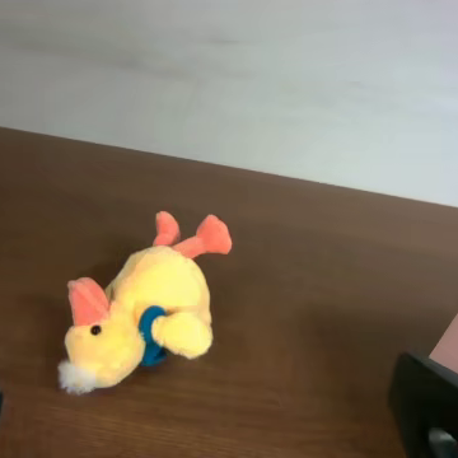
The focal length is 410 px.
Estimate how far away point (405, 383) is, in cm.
9.0
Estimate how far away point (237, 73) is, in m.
0.559
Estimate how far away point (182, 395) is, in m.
0.275
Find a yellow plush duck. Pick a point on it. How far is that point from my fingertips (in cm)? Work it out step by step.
Where the fingertips would meet: at (195, 376), depth ≈ 9.5 cm
Yellow plush duck: at (141, 318), depth ≈ 26.9 cm
Forward = object depth - fingertip depth = 26.9 - 9.5 = 17.4 cm
Right of the fingertips ≈ -3.6 cm
Down from the fingertips ≈ 2.4 cm
Total distance = sqrt(forward^2 + right^2 + down^2) = sqrt(17.4^2 + (-3.6)^2 + 2.4^2) = 17.9 cm
